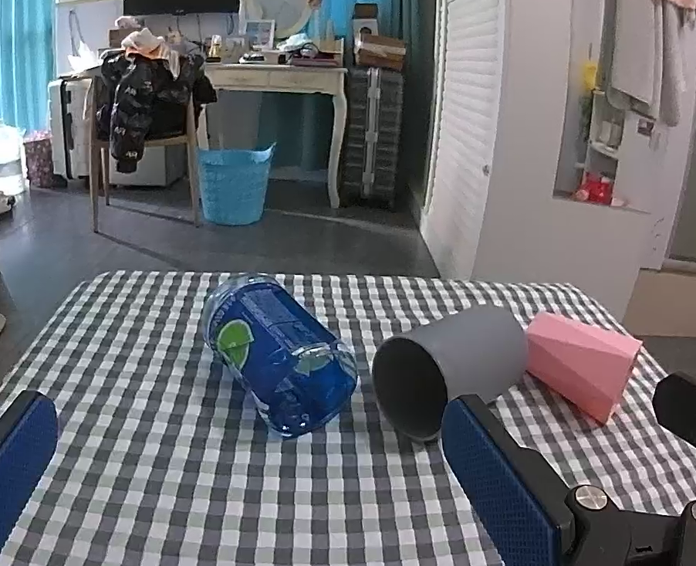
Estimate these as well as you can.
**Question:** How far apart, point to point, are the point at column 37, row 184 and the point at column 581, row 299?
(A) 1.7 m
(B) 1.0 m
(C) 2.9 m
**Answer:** (C) 2.9 m

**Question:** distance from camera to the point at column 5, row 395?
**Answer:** 0.3 m

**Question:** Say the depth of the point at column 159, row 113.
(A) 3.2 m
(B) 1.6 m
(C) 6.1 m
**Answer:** (B) 1.6 m

